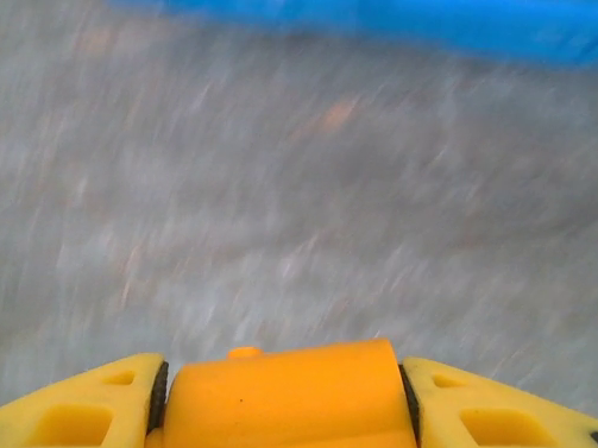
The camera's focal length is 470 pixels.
**Point <572, 75> vs the orange brick seen at <283, 399>, which is nearer the lens?**
the orange brick seen at <283, 399>

**Let me know the depth of point <426, 218>. A rough figure will do.**
25 cm

**dist point <243, 75> to the orange brick seen at <283, 399>? A rough figure will do.**
23 cm

**How far is point <243, 75> from me, looking through this camera? A rough figure will do.**
28 cm

**how far away is point <285, 228> from the camera in this shot
A rough figure will do.**
25 cm

**What's the distance from my viewpoint to point <211, 254>? A rough figure will do.**
25 cm

**How far apart, point to point, are point <426, 218> and point <211, 254>? A rough figure will do.**
12 cm

